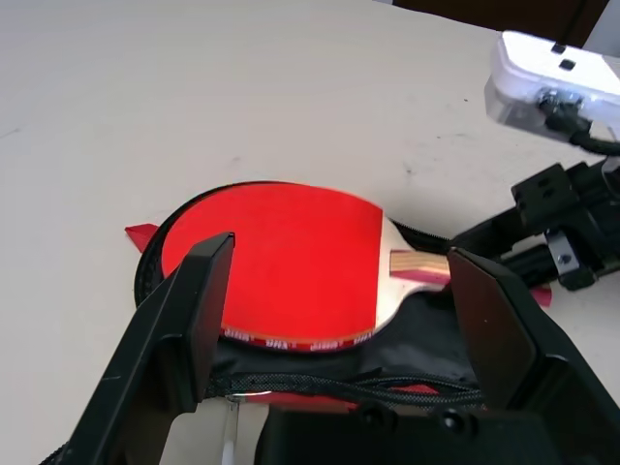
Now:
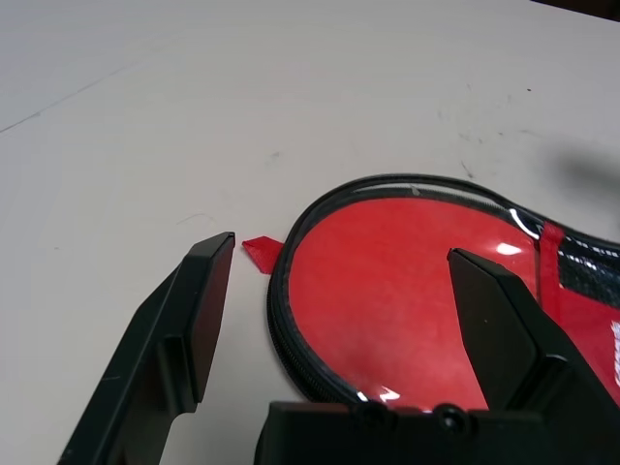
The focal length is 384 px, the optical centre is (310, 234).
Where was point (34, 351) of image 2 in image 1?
[25, 340]
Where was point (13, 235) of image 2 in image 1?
[5, 243]
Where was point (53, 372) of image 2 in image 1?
[42, 357]
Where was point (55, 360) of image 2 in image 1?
[44, 347]
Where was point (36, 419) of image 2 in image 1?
[27, 397]
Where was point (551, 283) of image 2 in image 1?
hidden
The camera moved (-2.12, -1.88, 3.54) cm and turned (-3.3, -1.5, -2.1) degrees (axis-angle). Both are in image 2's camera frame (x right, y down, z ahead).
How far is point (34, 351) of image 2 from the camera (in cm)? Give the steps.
Same point in image 1: (25, 340)
Lens distortion: small
With the camera's turn undone = (25, 340) rotated by (3.3, 1.5, 2.1) degrees = (41, 305)
Shift in y = 305 - 351 = -46 px
Pixels from centre = 305 - 234 = 71 px
Depth = (focal length * move down - pixels from centre * move ahead) / shift = (384 * (-1.88) - 71 * 3.54) / (-46) = (-721.92 - 251.34) / (-46) = -973.26 / (-46) = 21.2 cm
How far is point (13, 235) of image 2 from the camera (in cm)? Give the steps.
Same point in image 1: (5, 243)
Lens distortion: small
With the camera's turn undone = (5, 243) rotated by (3.3, 1.5, 2.1) degrees = (21, 210)
Shift in y = 210 - 235 = -25 px
Pixels from centre = 210 - 234 = -24 px
Depth = (focal length * move down - pixels from centre * move ahead) / shift = (384 * (-1.88) - (-24) * 3.54) / (-25) = (-721.92 - (-84.96)) / (-25) = -636.96 / (-25) = 25.5 cm
